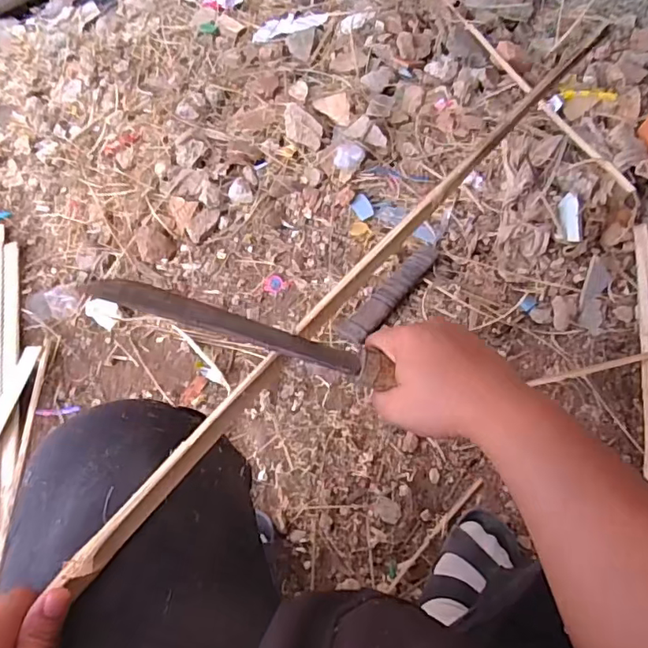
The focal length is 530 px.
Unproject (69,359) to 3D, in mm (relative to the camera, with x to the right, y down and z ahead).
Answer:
(-445, 63, 918)

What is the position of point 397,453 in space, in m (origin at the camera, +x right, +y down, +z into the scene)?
(0.111, 0.195, 0.792)

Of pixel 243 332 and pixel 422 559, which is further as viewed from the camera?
pixel 422 559

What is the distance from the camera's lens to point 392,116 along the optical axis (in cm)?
110.7

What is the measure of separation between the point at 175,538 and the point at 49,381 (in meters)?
0.639

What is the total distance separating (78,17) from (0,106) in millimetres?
359

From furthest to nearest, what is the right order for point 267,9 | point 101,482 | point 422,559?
point 267,9
point 422,559
point 101,482

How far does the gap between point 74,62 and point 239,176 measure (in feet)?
1.951

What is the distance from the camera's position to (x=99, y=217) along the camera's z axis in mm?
1057

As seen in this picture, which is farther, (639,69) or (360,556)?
(639,69)

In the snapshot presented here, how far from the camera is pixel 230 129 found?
1.134 metres

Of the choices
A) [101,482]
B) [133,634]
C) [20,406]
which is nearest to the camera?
[133,634]

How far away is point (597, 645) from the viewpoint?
280 mm

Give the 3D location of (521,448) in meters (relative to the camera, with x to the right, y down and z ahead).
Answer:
(0.123, 0.078, 0.327)

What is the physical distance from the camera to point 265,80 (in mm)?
1199

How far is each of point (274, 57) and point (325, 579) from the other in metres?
1.109

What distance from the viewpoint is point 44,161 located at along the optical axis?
1.161m

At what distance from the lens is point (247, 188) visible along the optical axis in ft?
3.496

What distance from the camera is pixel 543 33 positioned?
1.213 m

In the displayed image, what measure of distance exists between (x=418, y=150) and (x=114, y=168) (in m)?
0.639

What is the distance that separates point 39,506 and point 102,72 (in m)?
1.199

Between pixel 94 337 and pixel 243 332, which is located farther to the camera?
pixel 94 337

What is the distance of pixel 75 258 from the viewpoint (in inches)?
40.29
